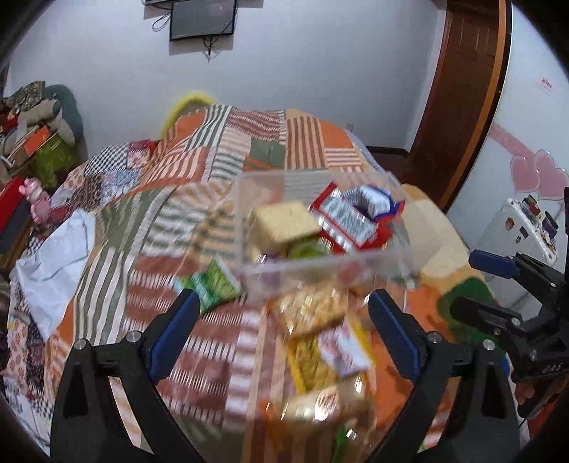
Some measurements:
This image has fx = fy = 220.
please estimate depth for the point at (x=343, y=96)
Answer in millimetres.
Approximately 1495 millimetres.
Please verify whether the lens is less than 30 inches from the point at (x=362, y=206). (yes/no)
Yes.
